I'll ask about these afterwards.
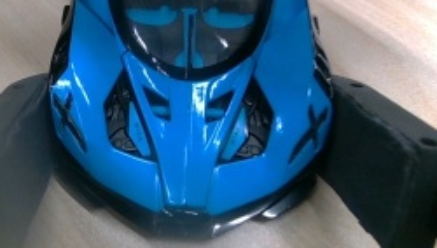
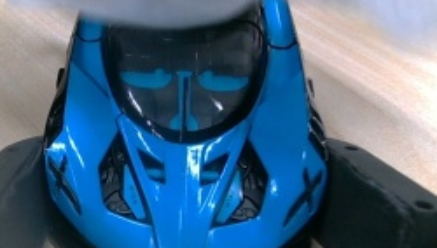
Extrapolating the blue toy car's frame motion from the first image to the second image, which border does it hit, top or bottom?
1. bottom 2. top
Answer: 1
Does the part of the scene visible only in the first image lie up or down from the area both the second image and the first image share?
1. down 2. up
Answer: 1
